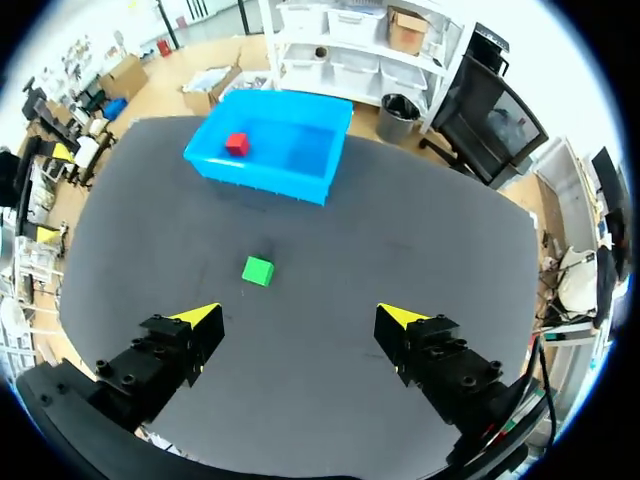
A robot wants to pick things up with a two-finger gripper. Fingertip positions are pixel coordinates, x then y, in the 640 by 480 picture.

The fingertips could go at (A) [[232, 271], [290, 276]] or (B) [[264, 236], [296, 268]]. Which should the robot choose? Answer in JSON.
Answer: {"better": "A", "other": "misses"}

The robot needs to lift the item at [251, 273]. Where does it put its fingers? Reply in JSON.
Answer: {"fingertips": [[242, 266], [279, 278]]}

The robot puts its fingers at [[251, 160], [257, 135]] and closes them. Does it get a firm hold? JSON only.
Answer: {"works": false, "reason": "slips"}

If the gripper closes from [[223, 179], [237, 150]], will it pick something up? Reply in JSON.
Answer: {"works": false, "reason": "finger_hits_object"}

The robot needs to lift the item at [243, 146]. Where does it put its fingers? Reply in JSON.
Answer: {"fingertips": [[237, 162], [248, 135]]}

